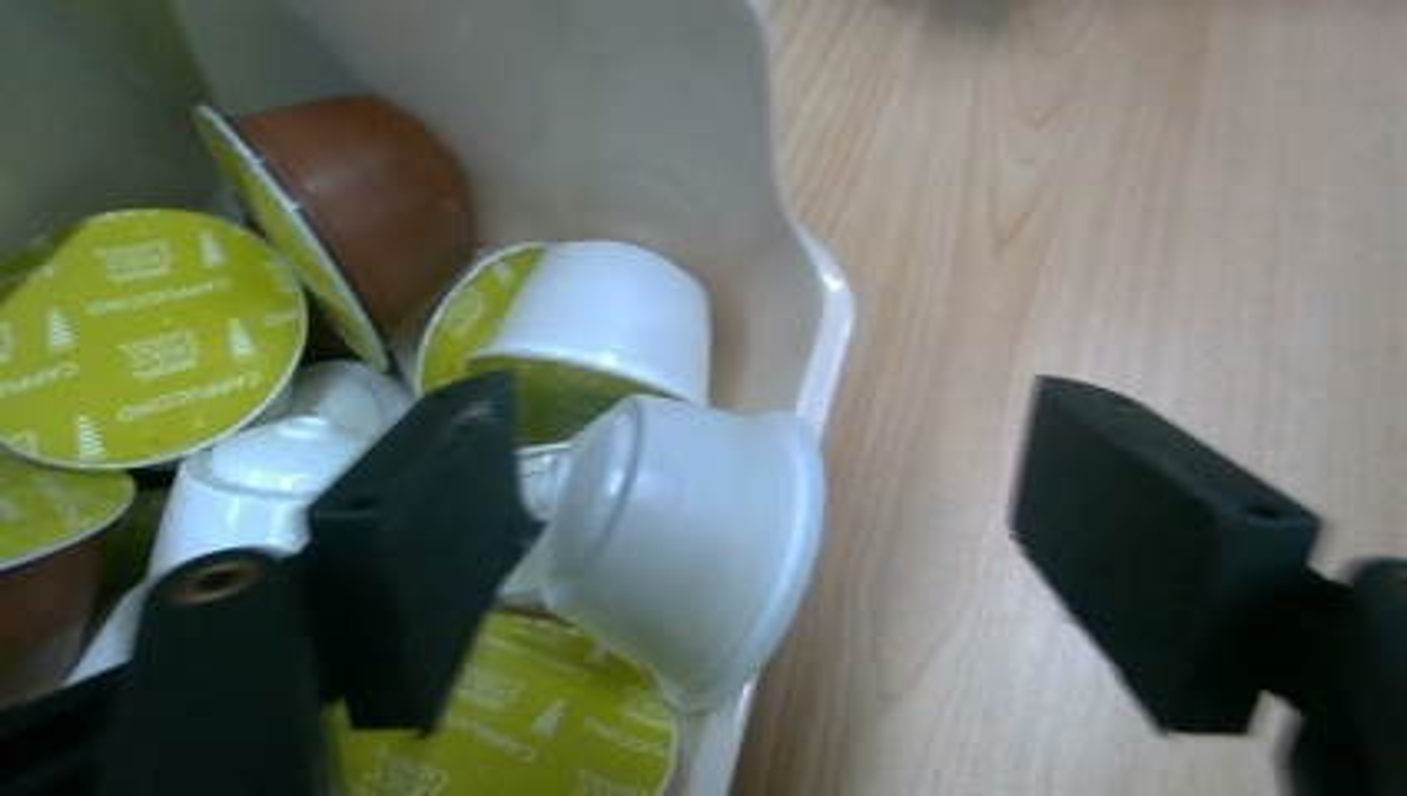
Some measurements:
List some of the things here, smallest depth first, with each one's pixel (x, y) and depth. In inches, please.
- brown coffee capsule: [389, 207]; 4.8 in
- white plastic bin: [642, 121]; 4.9 in

